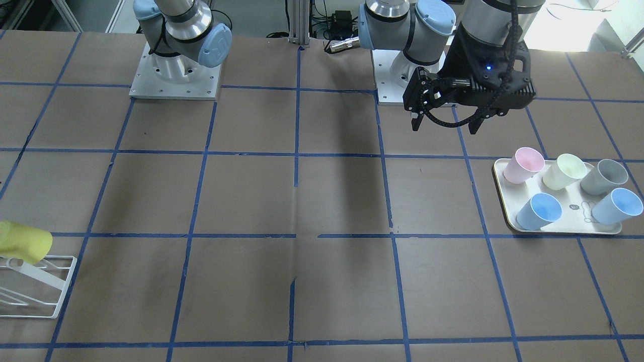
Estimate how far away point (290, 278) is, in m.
0.80
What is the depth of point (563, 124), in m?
1.06
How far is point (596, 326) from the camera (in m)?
0.78
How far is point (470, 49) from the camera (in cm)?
39.9
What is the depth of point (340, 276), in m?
0.81
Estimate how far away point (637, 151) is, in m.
1.03
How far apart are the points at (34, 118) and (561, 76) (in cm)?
163.0
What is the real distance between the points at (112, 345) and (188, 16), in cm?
72.8
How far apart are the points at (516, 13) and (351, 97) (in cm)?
73.4
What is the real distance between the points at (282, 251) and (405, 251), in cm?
29.4
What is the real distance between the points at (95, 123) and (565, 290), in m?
1.29
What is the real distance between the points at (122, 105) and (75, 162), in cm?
21.4
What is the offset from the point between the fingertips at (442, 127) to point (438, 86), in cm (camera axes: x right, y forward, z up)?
-3.2, -7.7, 4.3
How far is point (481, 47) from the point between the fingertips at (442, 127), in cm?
17.2
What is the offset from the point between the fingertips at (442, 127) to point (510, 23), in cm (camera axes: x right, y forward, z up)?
0.8, -18.8, 7.9
